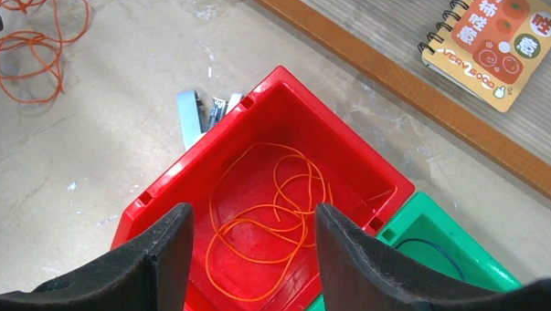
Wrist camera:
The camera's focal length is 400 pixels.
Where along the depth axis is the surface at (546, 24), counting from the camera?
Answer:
336 millimetres
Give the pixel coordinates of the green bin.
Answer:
(448, 227)
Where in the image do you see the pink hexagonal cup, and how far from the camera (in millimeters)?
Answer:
Not found
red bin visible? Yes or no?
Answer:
Yes
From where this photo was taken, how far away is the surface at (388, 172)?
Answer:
252 millimetres
